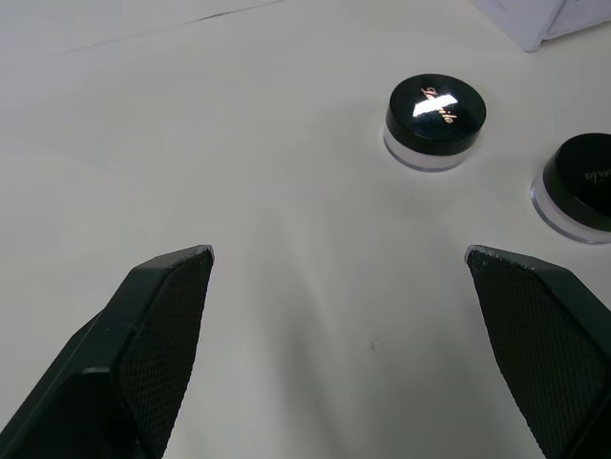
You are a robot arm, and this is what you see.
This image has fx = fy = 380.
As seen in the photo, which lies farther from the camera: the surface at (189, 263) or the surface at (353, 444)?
the surface at (353, 444)
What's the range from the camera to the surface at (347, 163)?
21.4 centimetres
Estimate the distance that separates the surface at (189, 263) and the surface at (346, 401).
10.0 centimetres
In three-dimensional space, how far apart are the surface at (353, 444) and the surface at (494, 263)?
9.5 centimetres
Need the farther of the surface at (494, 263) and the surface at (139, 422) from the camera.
the surface at (494, 263)
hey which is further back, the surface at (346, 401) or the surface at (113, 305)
the surface at (346, 401)
